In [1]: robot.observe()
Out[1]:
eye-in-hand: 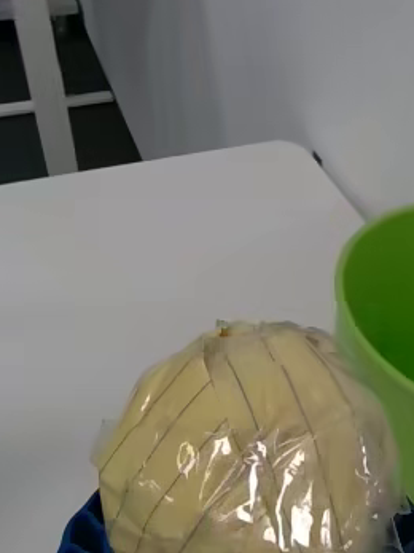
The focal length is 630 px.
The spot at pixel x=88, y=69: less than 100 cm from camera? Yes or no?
no

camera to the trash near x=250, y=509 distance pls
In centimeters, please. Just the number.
9.4

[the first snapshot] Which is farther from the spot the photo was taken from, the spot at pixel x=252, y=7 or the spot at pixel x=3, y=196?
spot at pixel x=252, y=7

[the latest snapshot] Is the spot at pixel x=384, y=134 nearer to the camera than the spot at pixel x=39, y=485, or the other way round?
spot at pixel x=39, y=485

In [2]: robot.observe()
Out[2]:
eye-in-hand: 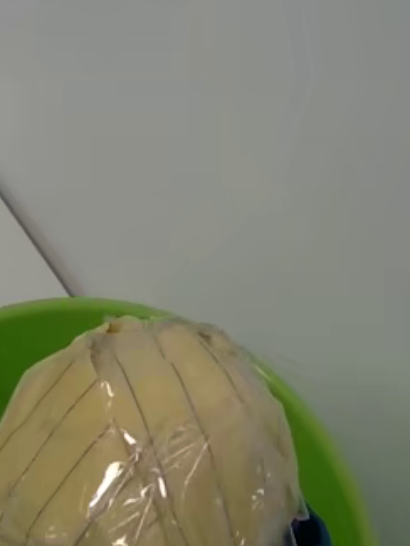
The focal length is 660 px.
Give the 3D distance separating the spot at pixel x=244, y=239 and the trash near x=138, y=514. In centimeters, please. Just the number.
24.2

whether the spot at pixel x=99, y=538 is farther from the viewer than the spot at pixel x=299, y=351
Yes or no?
no

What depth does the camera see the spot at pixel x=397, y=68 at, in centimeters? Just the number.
23.7

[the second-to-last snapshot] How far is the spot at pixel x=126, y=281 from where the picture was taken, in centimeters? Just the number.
65.6

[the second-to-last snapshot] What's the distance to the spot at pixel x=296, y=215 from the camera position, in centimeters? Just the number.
74.0

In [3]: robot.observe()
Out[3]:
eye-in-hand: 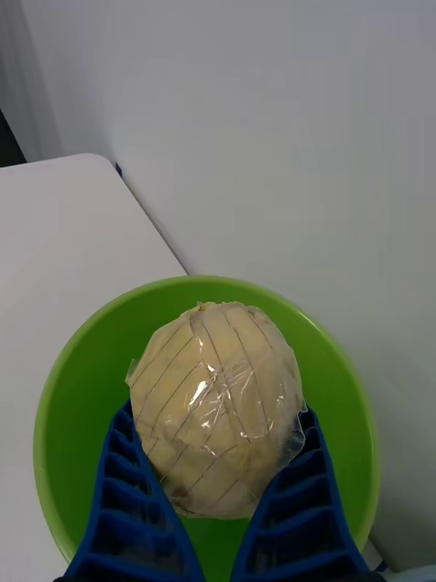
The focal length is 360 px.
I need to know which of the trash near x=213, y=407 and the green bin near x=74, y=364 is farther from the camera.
green bin

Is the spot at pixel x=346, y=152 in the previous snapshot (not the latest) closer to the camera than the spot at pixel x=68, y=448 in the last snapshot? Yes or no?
no

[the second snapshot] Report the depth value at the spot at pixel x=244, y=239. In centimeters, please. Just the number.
32.9

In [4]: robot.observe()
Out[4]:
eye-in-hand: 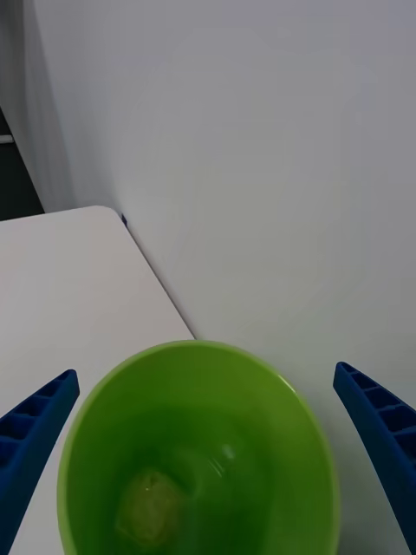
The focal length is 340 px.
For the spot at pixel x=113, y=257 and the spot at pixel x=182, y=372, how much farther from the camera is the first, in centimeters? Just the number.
32.5

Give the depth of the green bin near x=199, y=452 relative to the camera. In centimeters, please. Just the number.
33.2

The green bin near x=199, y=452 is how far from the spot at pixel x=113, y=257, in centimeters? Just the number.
36.7

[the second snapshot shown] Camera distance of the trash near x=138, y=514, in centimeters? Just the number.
9.3

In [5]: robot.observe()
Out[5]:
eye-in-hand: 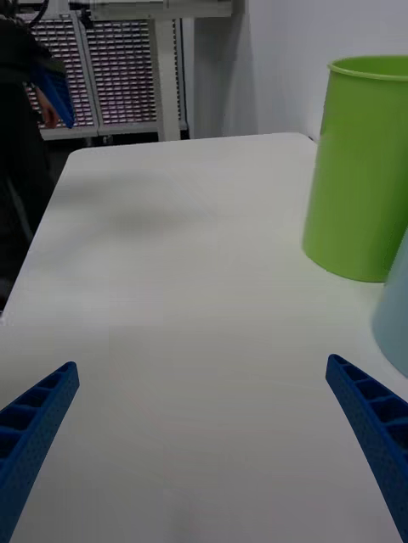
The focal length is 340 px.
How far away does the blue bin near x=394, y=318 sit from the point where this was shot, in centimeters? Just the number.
30.1

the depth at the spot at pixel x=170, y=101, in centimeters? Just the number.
147.8

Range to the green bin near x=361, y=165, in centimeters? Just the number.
33.4

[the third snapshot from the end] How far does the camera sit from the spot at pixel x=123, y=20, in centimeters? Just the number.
43.9

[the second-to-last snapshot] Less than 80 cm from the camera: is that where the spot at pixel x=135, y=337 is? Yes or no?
yes

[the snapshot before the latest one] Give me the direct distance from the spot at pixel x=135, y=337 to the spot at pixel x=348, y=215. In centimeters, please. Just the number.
34.7

